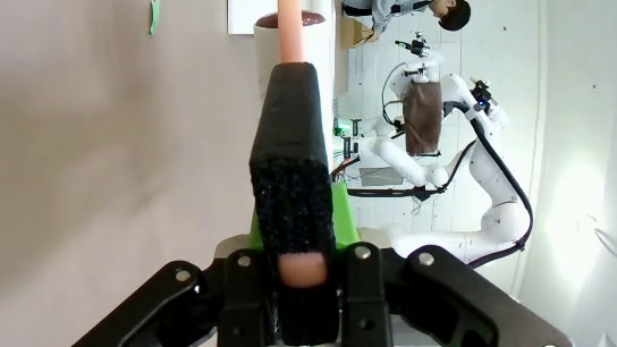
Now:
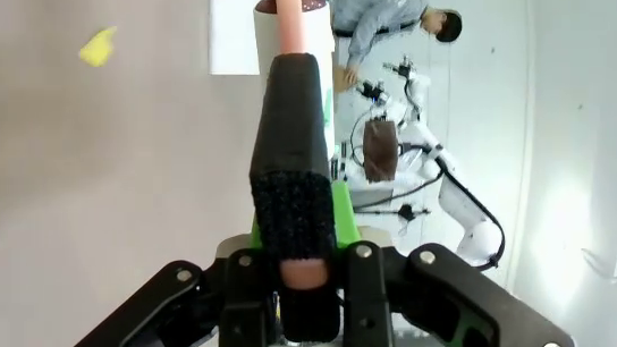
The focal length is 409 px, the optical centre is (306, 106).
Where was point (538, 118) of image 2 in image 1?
[550, 97]
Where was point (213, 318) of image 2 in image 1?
on the gripper
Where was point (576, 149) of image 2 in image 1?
[591, 128]
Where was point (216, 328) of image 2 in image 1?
on the gripper
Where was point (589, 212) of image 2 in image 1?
[604, 193]
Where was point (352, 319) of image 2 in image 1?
on the gripper
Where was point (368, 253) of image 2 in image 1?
on the gripper
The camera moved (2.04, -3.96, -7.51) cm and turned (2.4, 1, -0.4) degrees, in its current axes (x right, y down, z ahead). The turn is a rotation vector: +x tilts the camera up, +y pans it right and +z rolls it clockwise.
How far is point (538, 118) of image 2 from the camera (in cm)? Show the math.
In image 1: (550, 97)
Lens distortion: too large to triangulate
Estimated depth: about 360.0 cm
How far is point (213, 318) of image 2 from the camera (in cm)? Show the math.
In image 1: it moves with the camera, so can't triangulate
Estimated depth: about 10.0 cm
